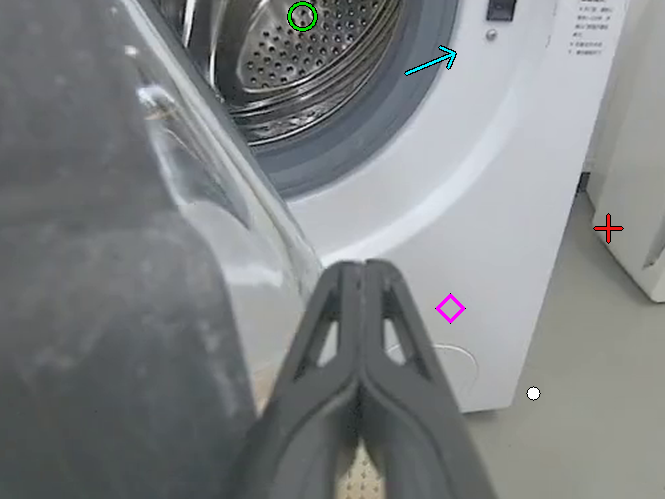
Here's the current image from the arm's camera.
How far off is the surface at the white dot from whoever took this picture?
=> Roughly 806mm.
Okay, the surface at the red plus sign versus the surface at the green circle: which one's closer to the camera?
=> The surface at the green circle.
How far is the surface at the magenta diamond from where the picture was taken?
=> Roughly 637mm.
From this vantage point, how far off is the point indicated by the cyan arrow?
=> Roughly 503mm.
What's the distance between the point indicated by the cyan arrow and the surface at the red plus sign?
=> Roughly 656mm.
